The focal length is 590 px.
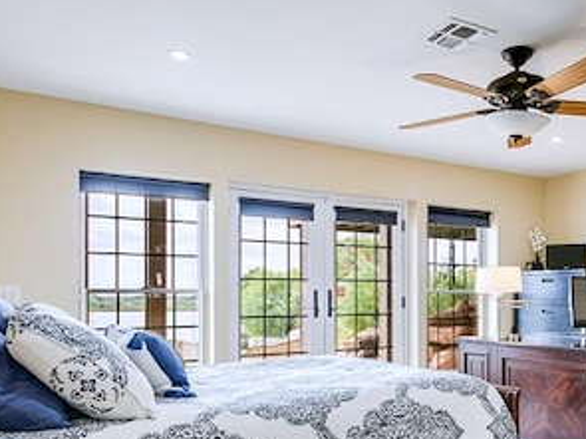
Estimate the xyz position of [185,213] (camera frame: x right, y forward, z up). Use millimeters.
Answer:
(-777, 4782, 22)

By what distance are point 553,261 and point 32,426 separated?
17.3ft

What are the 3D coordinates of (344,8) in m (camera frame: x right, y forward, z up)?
(0.26, 2.84, 0.95)

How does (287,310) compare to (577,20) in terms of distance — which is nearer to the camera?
(577,20)

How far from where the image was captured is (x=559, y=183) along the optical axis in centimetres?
616

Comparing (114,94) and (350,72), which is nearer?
(350,72)

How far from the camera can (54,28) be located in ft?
10.9

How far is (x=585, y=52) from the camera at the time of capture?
3.05 meters

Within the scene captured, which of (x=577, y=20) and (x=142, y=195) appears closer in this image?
(x=577, y=20)

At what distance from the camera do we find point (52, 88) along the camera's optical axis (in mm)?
4213

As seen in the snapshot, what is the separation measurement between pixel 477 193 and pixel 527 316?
4.49 ft

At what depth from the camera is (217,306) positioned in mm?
4651

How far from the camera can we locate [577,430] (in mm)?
3007

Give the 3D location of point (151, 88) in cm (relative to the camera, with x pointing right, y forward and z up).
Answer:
(-84, 410, 80)

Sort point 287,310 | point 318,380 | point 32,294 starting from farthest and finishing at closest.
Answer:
point 287,310
point 32,294
point 318,380

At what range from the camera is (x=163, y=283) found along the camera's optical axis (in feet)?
15.3

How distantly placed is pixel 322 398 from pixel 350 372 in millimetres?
574

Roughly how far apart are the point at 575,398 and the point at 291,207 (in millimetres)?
2852

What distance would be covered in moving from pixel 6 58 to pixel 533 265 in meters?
4.86

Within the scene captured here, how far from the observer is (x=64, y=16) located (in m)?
3.17

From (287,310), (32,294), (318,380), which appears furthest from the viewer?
(287,310)

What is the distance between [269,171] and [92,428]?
347 centimetres

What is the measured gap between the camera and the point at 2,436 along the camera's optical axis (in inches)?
62.5
